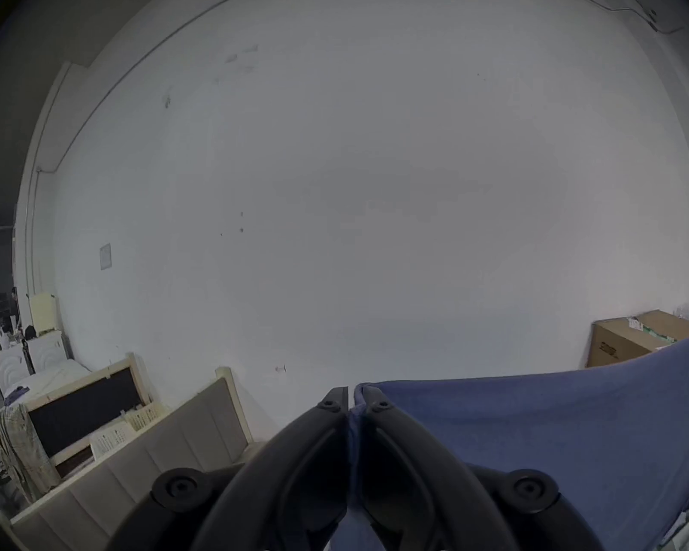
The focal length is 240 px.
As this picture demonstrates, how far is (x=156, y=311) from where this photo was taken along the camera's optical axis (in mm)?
1062

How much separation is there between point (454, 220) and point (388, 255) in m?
0.246

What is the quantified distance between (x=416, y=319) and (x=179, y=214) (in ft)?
3.691

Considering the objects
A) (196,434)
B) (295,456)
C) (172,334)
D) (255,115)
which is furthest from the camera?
(172,334)

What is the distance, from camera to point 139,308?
1.105 metres

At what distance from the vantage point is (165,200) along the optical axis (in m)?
0.987

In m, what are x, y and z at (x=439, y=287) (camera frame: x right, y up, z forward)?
(0.306, -0.036, 0.750)

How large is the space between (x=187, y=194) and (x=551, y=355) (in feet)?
5.501

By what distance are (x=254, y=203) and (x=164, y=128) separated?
87.8cm

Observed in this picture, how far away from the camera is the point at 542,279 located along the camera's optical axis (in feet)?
2.160

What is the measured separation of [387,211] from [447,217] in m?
0.196

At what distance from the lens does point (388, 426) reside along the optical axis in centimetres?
7.3

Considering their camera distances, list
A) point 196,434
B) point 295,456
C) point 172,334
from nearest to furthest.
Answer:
point 295,456, point 196,434, point 172,334

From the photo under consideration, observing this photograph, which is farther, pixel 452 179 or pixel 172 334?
pixel 172 334

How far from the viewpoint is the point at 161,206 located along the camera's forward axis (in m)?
0.995

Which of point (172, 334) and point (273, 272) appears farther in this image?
point (172, 334)

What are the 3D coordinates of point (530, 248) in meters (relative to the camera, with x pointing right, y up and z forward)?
(0.622, 0.098, 0.663)

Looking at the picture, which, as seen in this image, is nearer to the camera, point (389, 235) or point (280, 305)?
point (389, 235)

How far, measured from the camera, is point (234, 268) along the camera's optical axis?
91.3 cm

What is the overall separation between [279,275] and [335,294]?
219mm

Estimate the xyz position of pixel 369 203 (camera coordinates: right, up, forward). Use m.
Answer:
(0.081, 0.238, 0.775)

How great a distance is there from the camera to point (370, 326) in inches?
31.98

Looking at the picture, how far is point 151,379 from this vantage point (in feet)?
3.751
